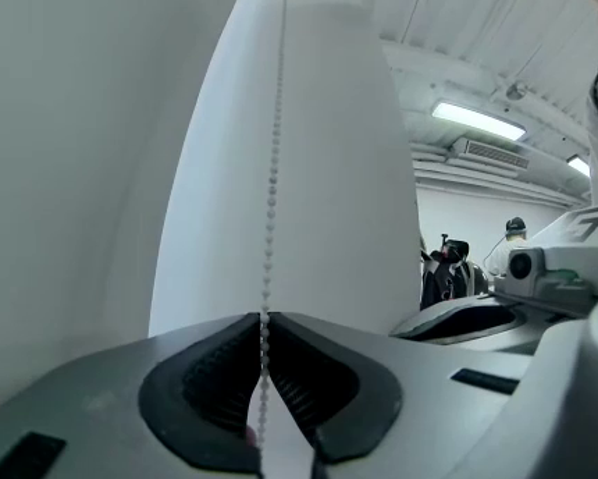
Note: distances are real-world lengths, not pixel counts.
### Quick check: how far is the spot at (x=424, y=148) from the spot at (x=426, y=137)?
Estimated: 171 mm.

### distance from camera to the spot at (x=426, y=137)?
Looks like 2289 mm.

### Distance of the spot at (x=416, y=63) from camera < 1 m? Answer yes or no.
no

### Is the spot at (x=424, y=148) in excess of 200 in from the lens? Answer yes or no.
no

